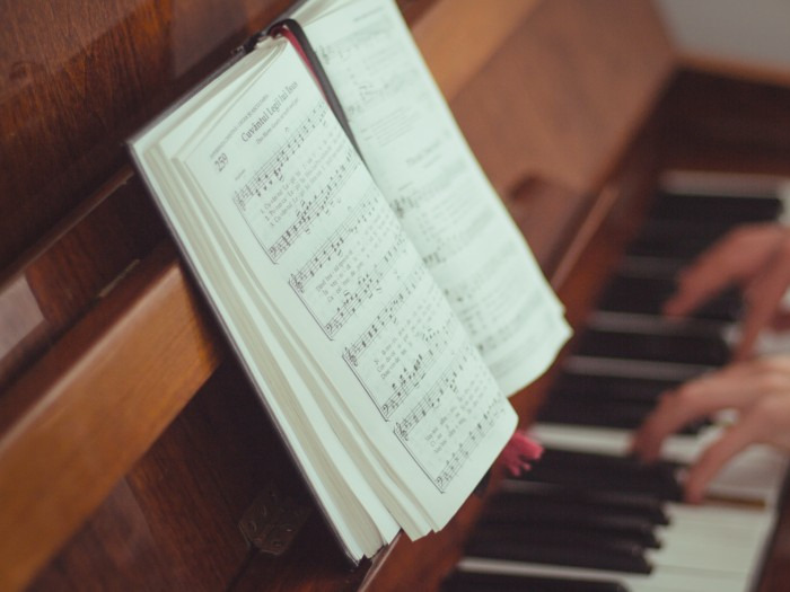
Prompt: Jaw opening for the black piano key near (558, 551) (metres)?
Response: 0.010

Prompt: Looking at this photo, is the sheet music page near (347, 289) or the black piano key near (558, 551) farther from where the picture was taken?
Response: black piano key

Prompt: What's your best estimate of how long the sheet music page near (347, 289) is (metres)?
Response: 0.170

